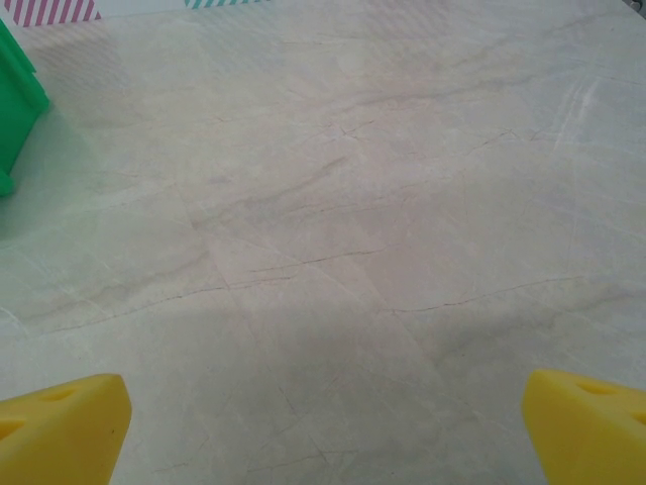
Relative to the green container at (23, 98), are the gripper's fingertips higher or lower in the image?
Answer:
Lower.
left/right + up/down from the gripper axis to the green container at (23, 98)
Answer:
Left: 207 millimetres, then up: 43 millimetres.
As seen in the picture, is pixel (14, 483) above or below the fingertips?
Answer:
Below.
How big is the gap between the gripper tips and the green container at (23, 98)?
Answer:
306 millimetres.
